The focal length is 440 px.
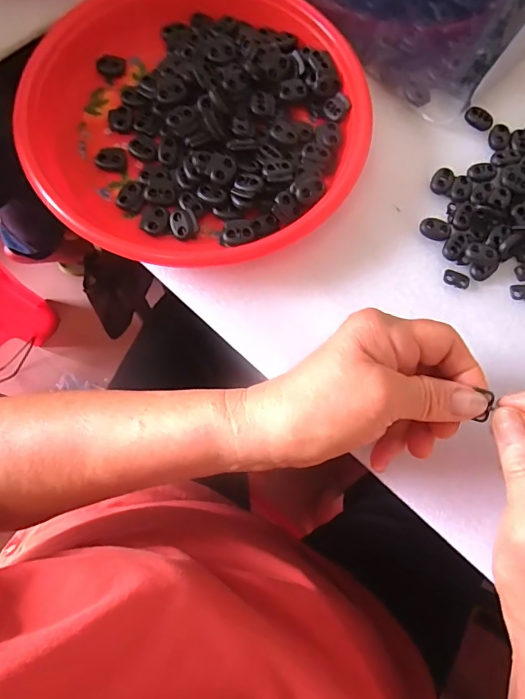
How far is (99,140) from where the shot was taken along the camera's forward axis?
1.090 feet

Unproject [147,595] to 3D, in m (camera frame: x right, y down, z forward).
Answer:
(-0.055, 0.118, 0.207)

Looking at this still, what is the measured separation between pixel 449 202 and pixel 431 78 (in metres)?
0.11

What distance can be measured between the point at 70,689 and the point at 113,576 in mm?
57

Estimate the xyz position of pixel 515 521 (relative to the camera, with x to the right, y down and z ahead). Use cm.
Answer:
(11.9, 8.1, 20.3)

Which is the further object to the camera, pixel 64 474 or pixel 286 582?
pixel 286 582

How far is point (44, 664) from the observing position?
165 mm

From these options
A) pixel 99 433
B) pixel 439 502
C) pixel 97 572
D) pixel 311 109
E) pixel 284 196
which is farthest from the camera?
pixel 311 109

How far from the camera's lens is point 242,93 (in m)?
0.33

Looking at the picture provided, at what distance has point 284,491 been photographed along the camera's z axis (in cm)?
92.3

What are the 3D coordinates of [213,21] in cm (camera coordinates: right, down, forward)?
(-3.8, -25.4, 35.5)

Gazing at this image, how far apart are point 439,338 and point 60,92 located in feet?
1.03

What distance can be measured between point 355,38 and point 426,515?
356mm

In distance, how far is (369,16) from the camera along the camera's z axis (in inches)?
14.05

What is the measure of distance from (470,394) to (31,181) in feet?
0.98

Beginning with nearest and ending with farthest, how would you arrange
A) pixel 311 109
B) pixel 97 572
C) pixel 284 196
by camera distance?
pixel 97 572
pixel 284 196
pixel 311 109

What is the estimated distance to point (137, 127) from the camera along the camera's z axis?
330mm

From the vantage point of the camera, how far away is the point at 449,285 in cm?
31.5

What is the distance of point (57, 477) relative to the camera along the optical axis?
9.98 inches

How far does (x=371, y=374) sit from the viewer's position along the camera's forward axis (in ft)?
0.69

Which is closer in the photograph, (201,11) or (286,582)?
(286,582)

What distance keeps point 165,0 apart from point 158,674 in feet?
1.44
